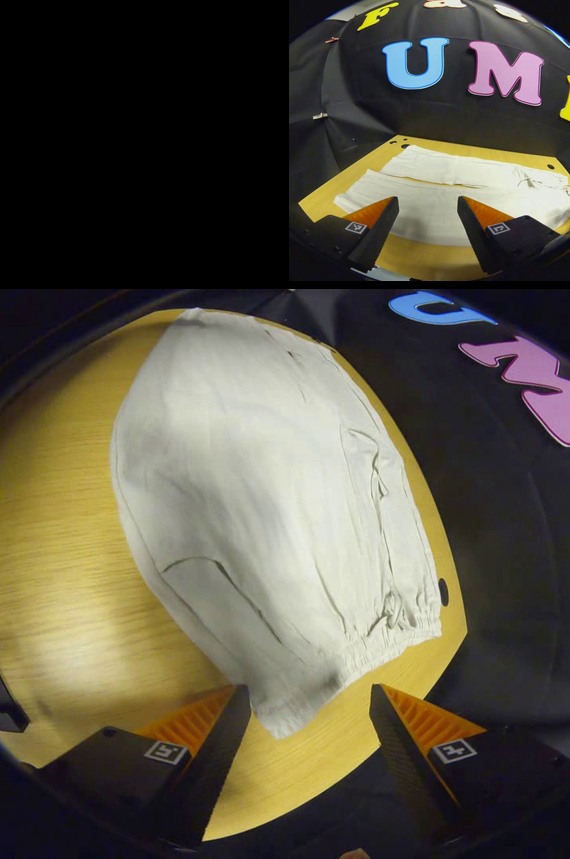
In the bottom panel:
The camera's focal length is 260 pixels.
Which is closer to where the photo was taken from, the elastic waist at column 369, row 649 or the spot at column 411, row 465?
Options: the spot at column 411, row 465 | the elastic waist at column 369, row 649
the elastic waist at column 369, row 649
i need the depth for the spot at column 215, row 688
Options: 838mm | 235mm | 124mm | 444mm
124mm
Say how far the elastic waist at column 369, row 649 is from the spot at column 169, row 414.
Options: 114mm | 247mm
247mm
